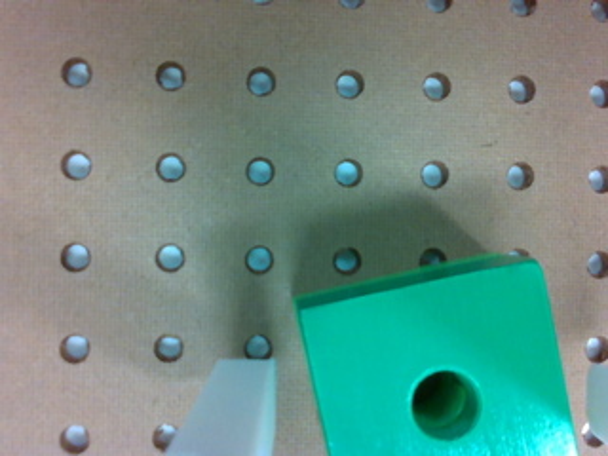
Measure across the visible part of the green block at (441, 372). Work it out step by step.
Real size ≈ 5.9 cm
Endpoints: (315, 397), (557, 350)
Apparent size = √((557 - 315)² + (397 - 350)²) = 247 px
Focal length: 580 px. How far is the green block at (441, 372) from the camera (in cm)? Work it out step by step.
Distance = focal length × real size / apparent size = 580 × 5.9 / 247 = 13.9 cm
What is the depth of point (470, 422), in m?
0.143
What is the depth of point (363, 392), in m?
0.138
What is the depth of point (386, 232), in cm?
16.9
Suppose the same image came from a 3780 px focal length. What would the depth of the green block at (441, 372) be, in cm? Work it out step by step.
Distance = focal length × real size / apparent size = 3780 × 5.9 / 247 = 90.3 cm
